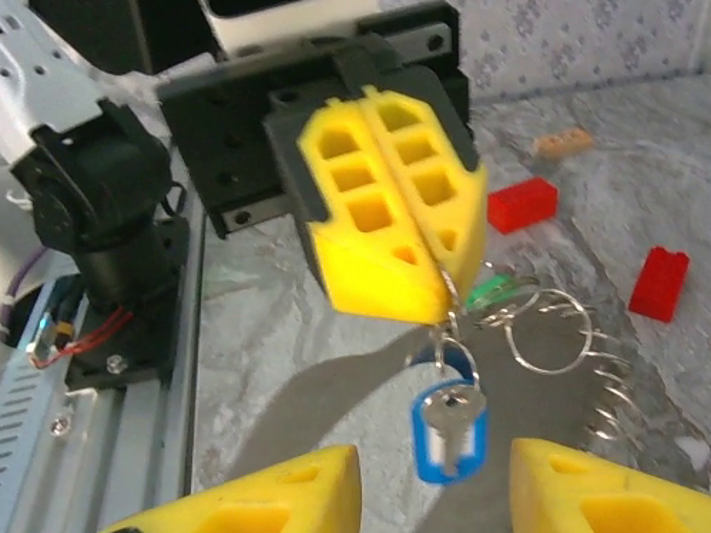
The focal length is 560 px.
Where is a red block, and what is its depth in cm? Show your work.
Pixel: (522, 204)
Opposite edges: (516, 185), (530, 224)
Size in the image = √((530 - 516)² + (224 - 185)²) = 41 px
Real size ≈ 3.8 cm
Depth = focal length × real size / size in the image = 560 × 3.8 / 41 = 51.9 cm
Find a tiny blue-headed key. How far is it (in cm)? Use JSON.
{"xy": [449, 414], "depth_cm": 14.3}
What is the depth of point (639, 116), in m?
0.700
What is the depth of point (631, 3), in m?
0.763
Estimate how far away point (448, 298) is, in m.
0.138
